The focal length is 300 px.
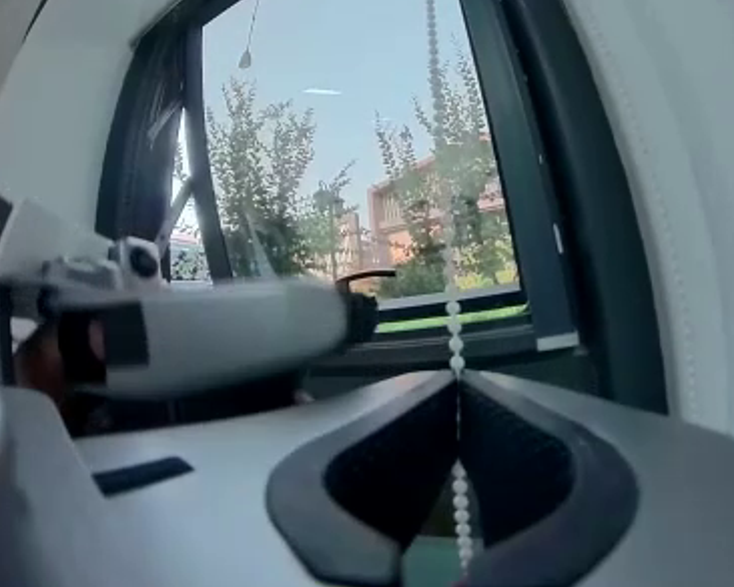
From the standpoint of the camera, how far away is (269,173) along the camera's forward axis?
0.586 m

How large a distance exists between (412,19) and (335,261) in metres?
0.450

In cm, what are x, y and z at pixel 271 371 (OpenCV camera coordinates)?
(-3.0, 2.4, 9.8)

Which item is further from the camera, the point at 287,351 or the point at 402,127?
the point at 402,127

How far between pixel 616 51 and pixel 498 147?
0.118 metres

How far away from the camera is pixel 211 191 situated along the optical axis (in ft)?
2.198

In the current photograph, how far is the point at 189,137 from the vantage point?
63.7 cm

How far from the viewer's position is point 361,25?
0.421m

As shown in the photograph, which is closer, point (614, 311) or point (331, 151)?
point (614, 311)

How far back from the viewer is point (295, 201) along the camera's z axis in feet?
1.878

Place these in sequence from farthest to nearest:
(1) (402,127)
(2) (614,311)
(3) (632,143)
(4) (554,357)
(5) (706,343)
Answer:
(1) (402,127)
(4) (554,357)
(2) (614,311)
(3) (632,143)
(5) (706,343)

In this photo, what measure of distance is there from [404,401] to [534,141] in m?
0.218

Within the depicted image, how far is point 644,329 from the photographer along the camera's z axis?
0.462 feet

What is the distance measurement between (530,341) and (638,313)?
0.084m

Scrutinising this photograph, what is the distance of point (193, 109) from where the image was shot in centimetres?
62.4

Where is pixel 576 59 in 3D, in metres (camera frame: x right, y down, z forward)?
(0.144, -0.168, 0.139)

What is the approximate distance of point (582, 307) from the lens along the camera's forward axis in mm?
191

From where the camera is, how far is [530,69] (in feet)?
0.600

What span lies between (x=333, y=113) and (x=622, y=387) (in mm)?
561

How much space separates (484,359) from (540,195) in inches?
5.51

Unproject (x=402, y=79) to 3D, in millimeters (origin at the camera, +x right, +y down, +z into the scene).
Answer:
(40, -346, 417)

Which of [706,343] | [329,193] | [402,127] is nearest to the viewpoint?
[706,343]
